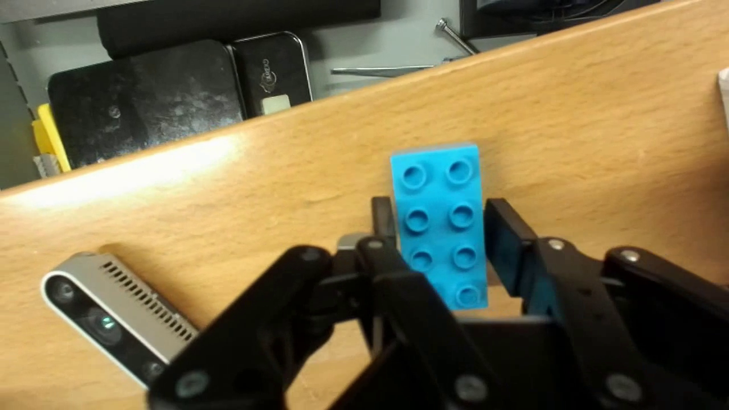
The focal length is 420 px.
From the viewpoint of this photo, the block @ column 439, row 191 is 16.2 cm away.
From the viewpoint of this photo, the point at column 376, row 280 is 10.1 cm away.
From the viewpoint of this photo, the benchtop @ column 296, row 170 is 20.0 cm away.
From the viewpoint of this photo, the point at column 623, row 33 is 17.5 cm away.
